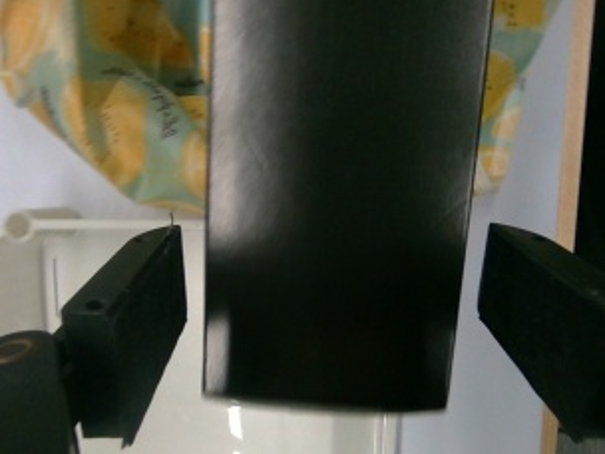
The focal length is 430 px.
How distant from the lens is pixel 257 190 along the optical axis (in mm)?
79

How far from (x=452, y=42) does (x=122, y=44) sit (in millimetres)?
165

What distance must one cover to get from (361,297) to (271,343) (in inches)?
0.76

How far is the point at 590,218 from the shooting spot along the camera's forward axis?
1.002 ft

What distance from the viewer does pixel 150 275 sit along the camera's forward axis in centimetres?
7.8

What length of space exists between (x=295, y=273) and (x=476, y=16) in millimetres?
55

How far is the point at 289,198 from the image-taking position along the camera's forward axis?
7.9 cm

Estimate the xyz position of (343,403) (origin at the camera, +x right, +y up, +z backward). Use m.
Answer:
(0.008, -0.035, -0.085)

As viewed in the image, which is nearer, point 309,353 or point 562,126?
point 309,353

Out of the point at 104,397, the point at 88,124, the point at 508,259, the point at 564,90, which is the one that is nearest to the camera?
the point at 104,397

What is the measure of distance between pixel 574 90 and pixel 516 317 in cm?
18.7

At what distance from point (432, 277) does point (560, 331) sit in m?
0.023

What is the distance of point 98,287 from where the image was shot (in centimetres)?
7.1

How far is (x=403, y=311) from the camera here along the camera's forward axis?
82 millimetres

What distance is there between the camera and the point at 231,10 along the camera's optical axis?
0.243 ft

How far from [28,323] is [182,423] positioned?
103 millimetres

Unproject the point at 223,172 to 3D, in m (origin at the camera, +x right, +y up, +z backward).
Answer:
(-0.014, 0.010, -0.079)

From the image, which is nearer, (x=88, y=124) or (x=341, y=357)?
(x=341, y=357)

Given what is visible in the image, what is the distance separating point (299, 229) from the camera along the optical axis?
8.0cm

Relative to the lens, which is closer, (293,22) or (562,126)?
(293,22)

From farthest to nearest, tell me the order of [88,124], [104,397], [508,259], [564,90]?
[564,90], [88,124], [508,259], [104,397]

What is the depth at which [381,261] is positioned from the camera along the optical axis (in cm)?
8.1

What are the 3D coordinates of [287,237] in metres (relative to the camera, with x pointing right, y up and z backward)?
(-0.003, -0.002, -0.080)
